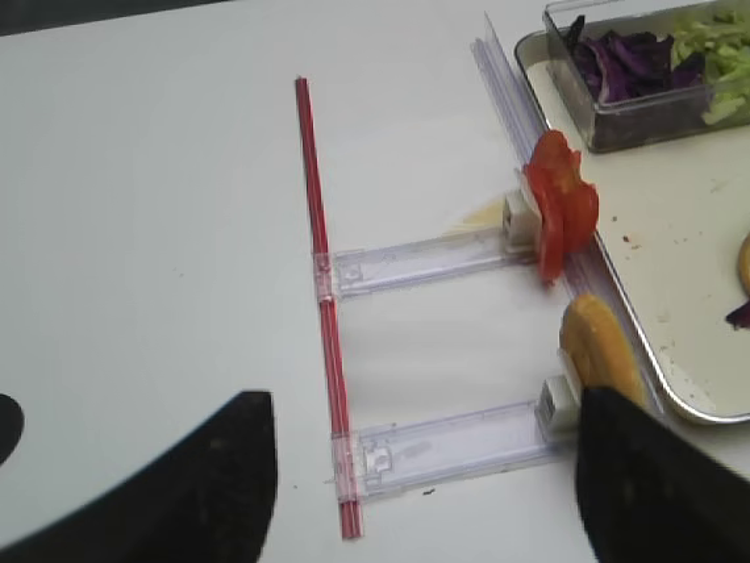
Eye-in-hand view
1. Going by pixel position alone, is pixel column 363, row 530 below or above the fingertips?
below
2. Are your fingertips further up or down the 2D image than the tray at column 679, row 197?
down
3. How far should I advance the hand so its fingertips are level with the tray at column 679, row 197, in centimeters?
35 cm
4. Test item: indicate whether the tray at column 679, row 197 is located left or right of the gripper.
right
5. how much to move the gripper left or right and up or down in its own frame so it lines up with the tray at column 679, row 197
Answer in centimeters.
19 cm to the right, 4 cm down
